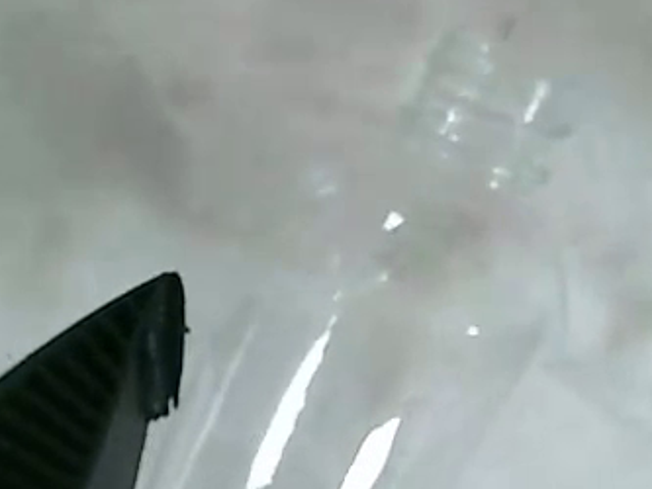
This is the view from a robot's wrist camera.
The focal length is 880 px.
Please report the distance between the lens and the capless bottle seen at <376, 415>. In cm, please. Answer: roughly 15.2cm
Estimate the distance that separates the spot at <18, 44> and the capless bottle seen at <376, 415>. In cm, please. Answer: roughly 8.4cm
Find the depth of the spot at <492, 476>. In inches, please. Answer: roughly 6.2in
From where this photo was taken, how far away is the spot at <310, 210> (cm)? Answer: roughly 13.7cm
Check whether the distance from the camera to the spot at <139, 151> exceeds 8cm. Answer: yep
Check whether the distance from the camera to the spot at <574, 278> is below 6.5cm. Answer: nope
